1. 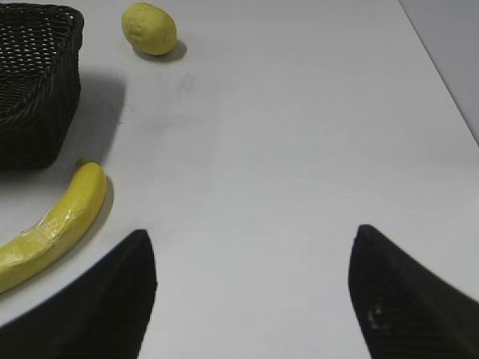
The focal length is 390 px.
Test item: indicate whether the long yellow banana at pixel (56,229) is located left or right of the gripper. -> Left for the long yellow banana at pixel (56,229).
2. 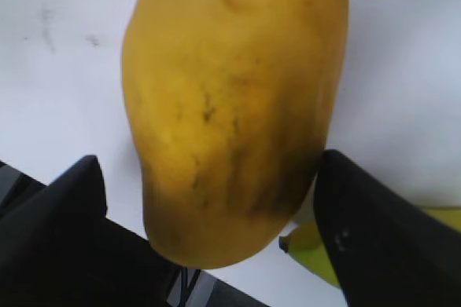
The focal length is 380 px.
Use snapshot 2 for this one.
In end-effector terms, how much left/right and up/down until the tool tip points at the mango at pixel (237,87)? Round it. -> 0.01 meters to the right and 0.04 meters up should do it.
